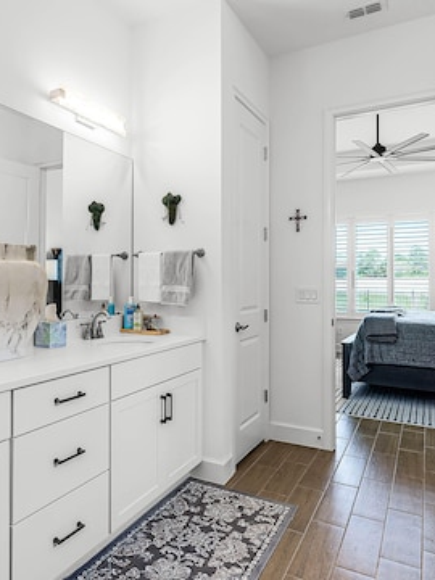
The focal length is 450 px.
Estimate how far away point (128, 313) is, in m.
2.787
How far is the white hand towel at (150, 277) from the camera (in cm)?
274.8
